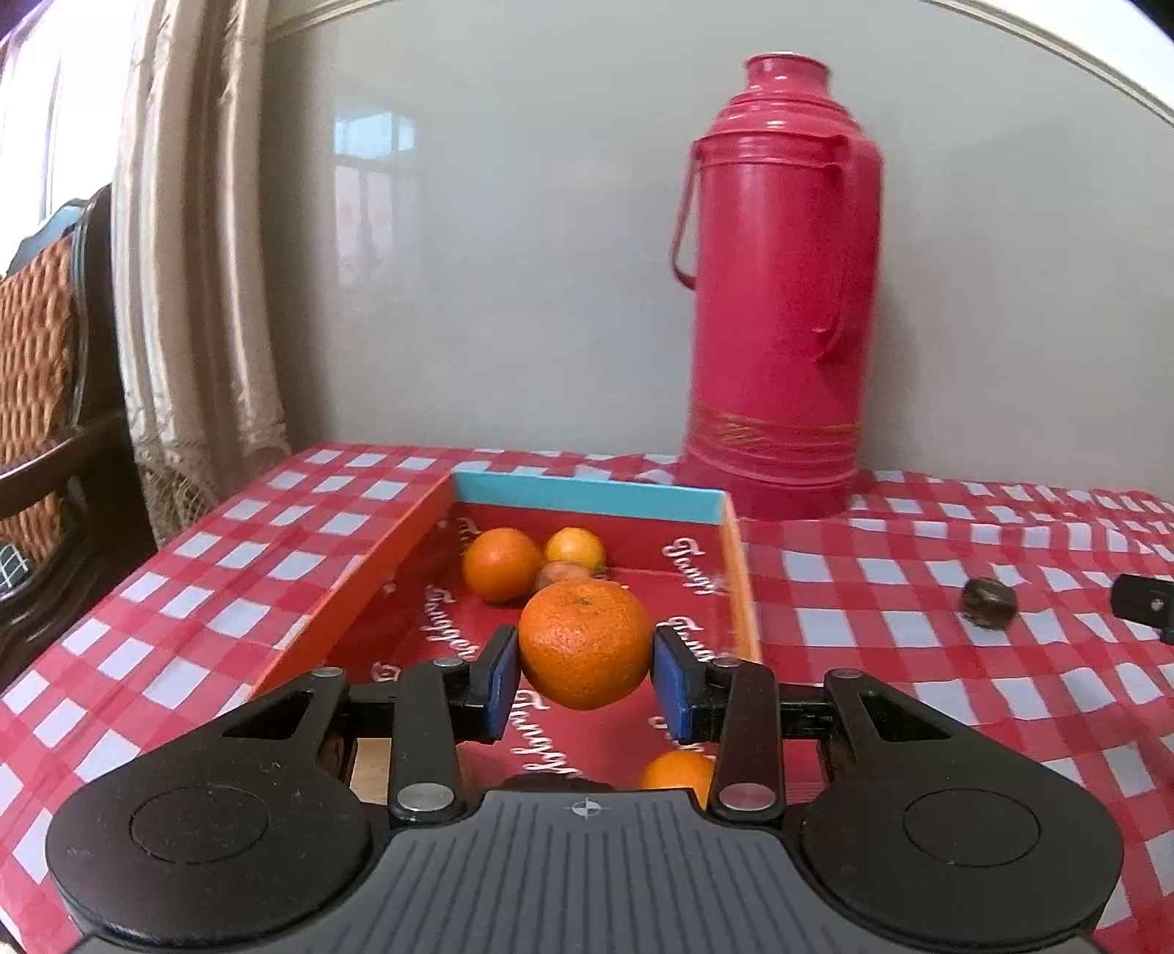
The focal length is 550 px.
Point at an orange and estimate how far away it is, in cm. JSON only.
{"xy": [585, 634], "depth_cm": 13.3}
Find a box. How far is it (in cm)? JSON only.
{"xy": [405, 607], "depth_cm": 27.1}
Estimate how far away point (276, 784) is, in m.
0.057
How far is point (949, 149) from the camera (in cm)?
36.7
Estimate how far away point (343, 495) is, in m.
0.435
